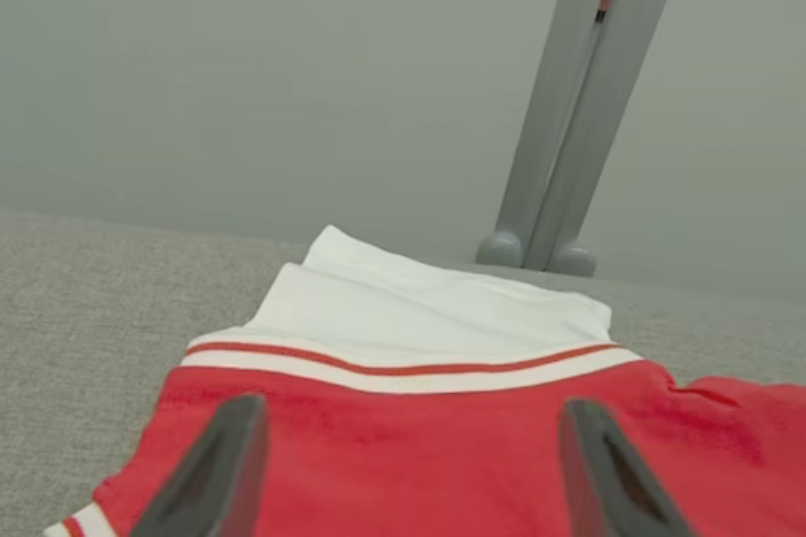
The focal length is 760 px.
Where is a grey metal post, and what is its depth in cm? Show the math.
Location: (600, 51)
Endpoints: (546, 41), (640, 69)
Apparent span = √((640 - 546)² + (69 - 41)²) = 98 px
True span ≈ 7.6 cm
Distance from the camera = focal length × true span / apparent span = 760 × 7.6 / 98 = 58.9 cm
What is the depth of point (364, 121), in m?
0.589
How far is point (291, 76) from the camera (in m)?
0.566
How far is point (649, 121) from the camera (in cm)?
59.7
